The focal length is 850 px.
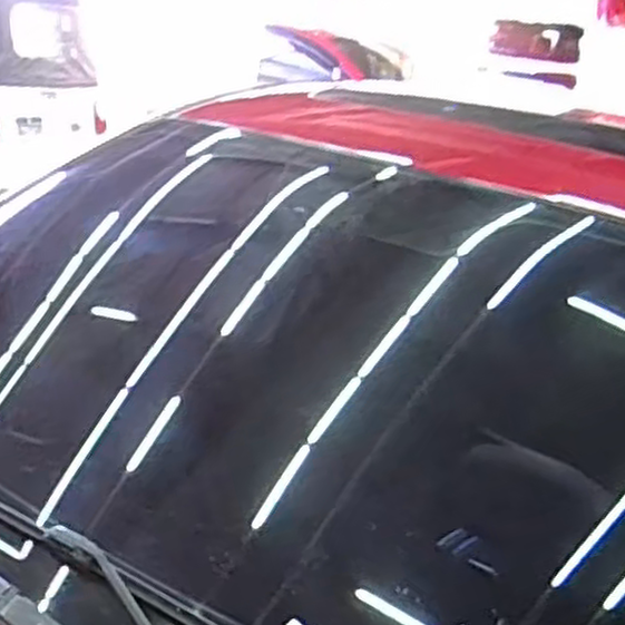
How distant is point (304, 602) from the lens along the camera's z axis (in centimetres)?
96.1

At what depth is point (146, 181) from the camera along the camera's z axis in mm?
2875

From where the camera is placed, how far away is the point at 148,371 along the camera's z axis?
9.266ft

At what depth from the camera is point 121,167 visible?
2.70 metres

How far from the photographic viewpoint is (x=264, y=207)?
2948 millimetres

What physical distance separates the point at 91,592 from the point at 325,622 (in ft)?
0.86

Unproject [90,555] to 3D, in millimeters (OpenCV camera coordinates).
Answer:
(-238, 258, 872)

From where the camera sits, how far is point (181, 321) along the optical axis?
9.290 ft

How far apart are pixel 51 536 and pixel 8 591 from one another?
0.08m

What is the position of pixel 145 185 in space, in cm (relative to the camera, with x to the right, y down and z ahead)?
(-56.5, -42.0, 290.6)

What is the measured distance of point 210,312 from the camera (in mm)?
2767

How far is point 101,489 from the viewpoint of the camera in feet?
7.99

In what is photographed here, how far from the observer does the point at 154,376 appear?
2801 mm

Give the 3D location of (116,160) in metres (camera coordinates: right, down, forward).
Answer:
(-0.615, -0.465, 2.702)
